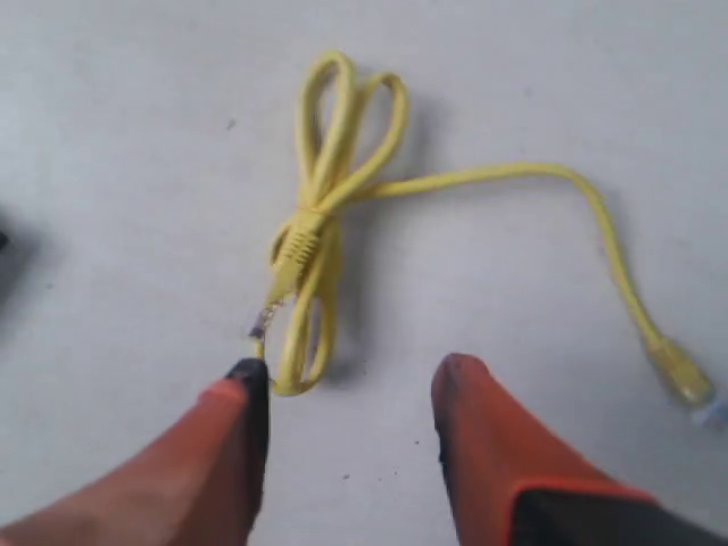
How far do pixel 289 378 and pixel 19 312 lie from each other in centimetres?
10.3

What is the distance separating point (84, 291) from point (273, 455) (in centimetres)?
9.4

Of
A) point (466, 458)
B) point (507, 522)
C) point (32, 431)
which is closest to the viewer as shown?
point (507, 522)

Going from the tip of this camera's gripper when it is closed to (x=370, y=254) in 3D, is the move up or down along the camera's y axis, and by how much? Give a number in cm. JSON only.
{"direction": "up", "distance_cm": 3.0}

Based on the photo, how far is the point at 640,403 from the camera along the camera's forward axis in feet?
0.738

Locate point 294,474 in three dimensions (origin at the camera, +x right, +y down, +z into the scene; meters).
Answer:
(-0.026, 0.087, 0.216)

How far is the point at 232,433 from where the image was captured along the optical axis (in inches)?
3.42

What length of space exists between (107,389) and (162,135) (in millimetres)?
97

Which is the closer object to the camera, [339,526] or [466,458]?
[466,458]

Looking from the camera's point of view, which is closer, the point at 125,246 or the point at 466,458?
the point at 466,458

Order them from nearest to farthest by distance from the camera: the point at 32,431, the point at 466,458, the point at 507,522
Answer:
1. the point at 507,522
2. the point at 466,458
3. the point at 32,431

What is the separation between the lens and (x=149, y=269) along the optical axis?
8.35 inches

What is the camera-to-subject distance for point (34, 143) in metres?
0.210

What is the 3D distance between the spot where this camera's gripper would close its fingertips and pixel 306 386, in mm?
90

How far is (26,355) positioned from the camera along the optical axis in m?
0.209

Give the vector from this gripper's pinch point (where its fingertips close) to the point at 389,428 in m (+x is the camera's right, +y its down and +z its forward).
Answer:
(0.011, 0.038, 0.098)

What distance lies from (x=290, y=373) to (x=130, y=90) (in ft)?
0.399

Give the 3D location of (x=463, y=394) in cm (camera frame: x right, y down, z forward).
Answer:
(1.8, 2.6, 10.1)

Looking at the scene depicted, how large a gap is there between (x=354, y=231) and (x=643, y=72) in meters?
0.134

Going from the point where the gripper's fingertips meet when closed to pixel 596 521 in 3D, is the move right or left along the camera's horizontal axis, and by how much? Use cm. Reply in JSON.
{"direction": "right", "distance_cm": 2.7}

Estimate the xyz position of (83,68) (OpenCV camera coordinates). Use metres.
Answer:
(-0.104, -0.067, 0.211)

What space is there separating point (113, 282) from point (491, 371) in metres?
0.149

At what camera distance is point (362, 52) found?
0.220 m

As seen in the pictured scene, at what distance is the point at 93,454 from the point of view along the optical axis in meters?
0.211

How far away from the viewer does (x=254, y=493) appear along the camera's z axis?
10.3 centimetres

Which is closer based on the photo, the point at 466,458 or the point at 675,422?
the point at 466,458

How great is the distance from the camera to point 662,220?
0.227m
